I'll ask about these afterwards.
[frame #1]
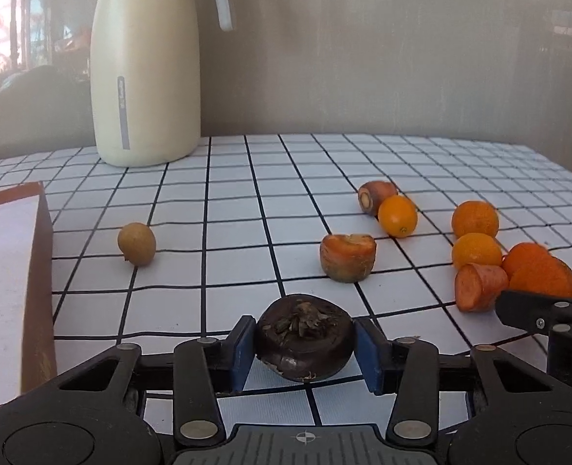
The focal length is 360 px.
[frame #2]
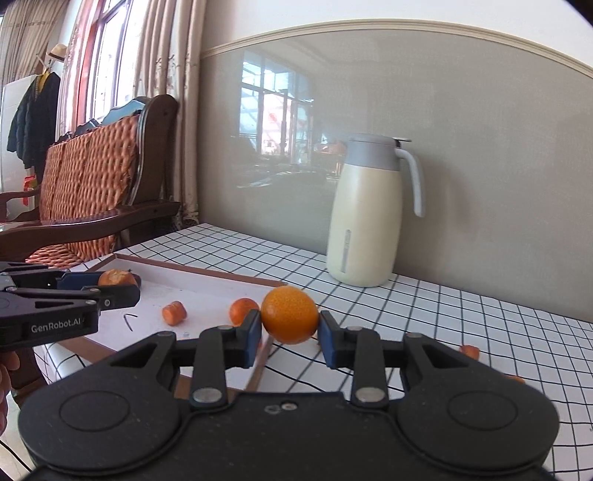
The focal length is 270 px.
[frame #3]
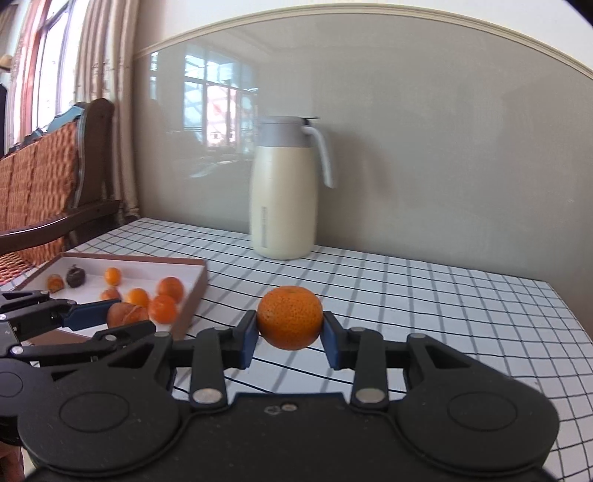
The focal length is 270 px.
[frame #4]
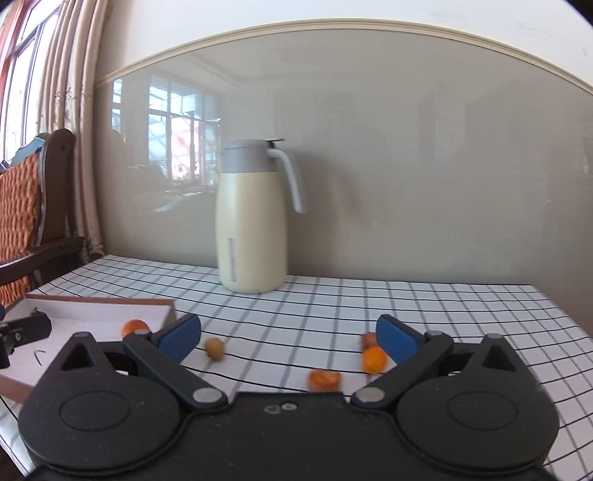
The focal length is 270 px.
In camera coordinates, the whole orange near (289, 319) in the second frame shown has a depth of 0.133 meters.
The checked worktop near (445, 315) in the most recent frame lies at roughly 0.406 meters from the camera.
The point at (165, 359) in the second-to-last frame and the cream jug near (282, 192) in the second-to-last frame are 0.447 meters apart.
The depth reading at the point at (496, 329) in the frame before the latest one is 0.328 meters.
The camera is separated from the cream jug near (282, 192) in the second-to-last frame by 0.498 meters.
